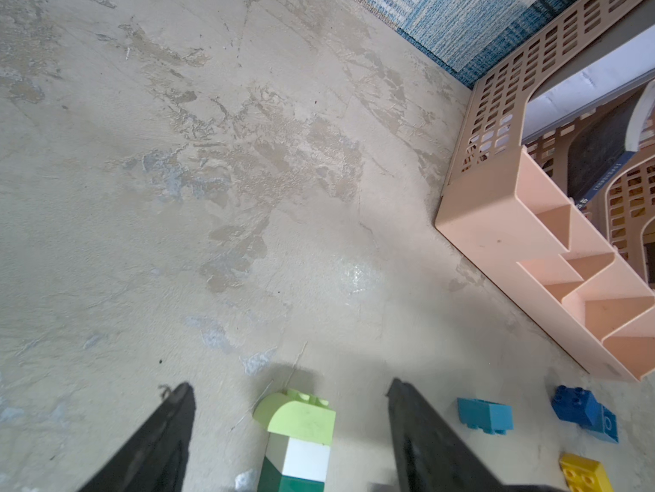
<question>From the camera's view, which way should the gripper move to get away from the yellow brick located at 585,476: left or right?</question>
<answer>left</answer>
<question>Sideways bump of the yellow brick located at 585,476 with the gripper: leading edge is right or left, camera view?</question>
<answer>right</answer>
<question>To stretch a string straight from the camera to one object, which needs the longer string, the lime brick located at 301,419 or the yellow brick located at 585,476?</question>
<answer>the yellow brick</answer>
